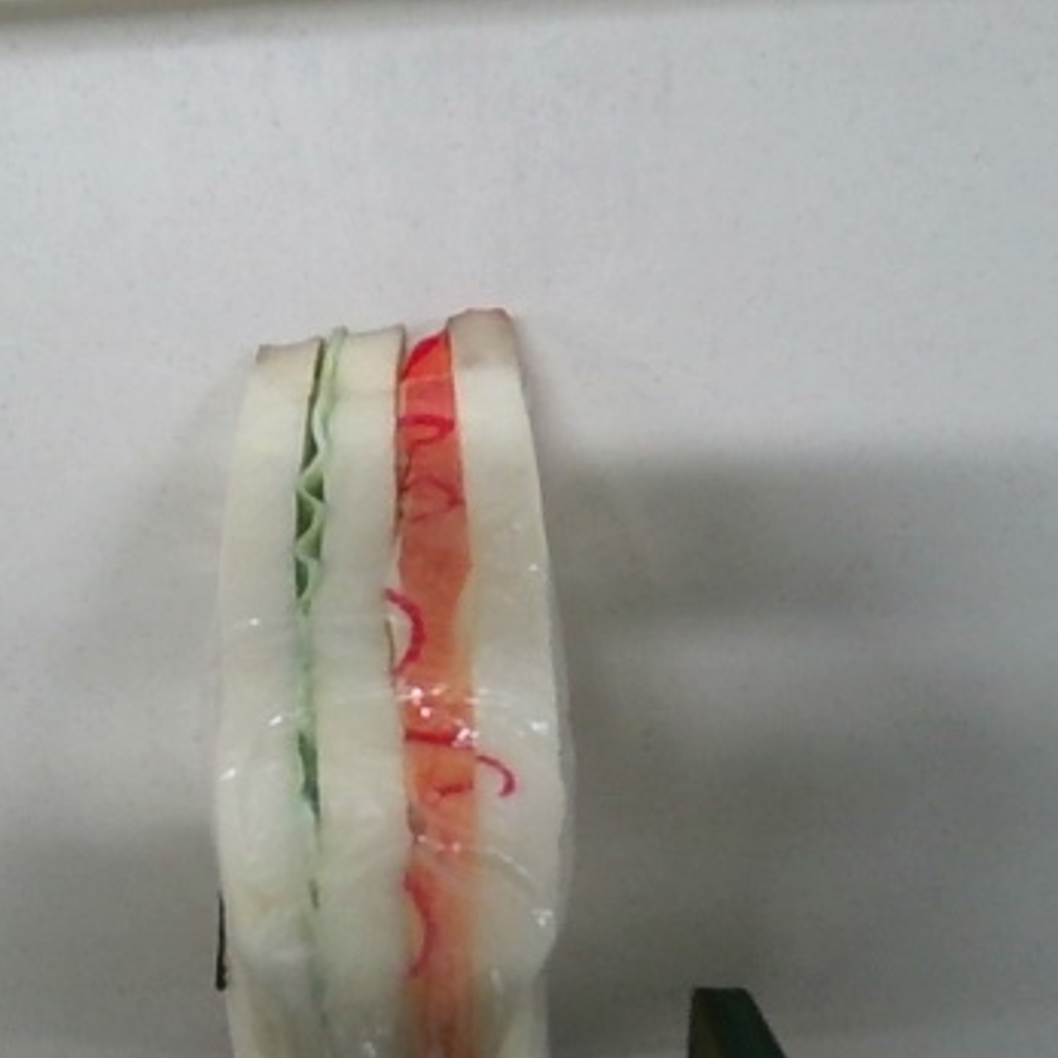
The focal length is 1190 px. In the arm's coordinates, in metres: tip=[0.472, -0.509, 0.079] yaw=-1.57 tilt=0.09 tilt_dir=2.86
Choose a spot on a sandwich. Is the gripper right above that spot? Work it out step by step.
Sandwich: pixel (397, 827)
Spot straight below the gripper: (350, 1004)
Offset right in the image ≈ 0.007 m
Offset up in the image ≈ 0.025 m
Image right, in the arm's axes = (cos(yaw), sin(yaw)) = (cos(-1.57), sin(-1.57)) = (0.001, -1.000)
Image up, in the arm's axes = (-sin(yaw), cos(yaw)) = (1.000, 0.001)
Move = offset right * image right + offset up * image up = 0.007 * (0.001, -1.000) + 0.025 * (1.000, 0.001) = (0.025, -0.007) m
Goal = tip + move = (0.472, -0.509) + (0.025, -0.007) = (0.497, -0.516) m
Length of the move = sqrt(0.025^2 + (-0.007)^2) = 0.026 m
Lined up (within 0.02 m)? 0.026 >= 0.02, so no
